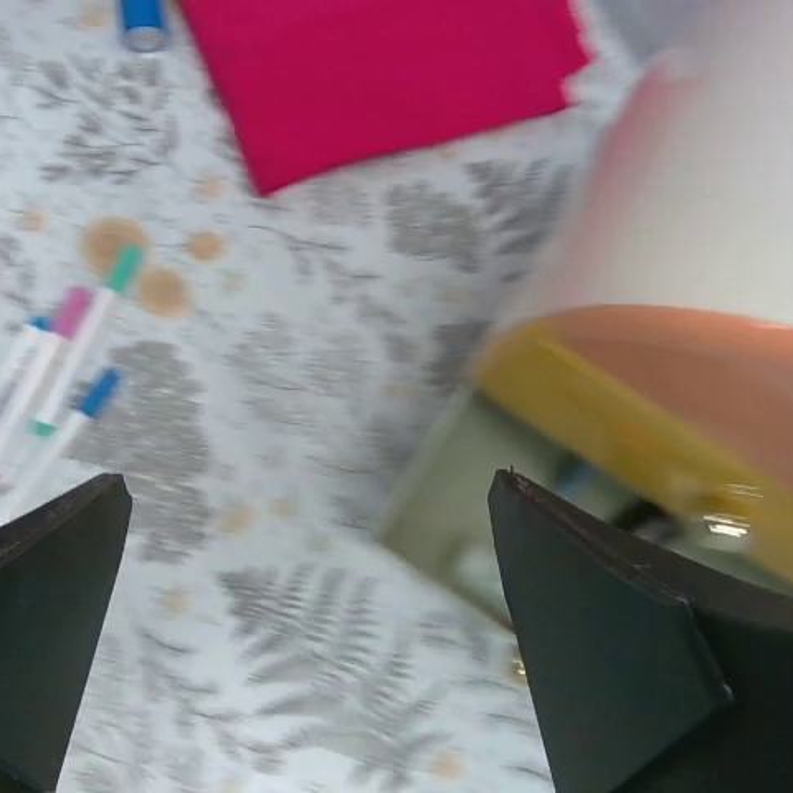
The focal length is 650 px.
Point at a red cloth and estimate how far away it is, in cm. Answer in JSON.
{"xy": [326, 83], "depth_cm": 40.1}
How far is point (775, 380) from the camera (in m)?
0.176
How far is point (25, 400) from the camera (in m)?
0.371
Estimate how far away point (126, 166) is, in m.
0.401
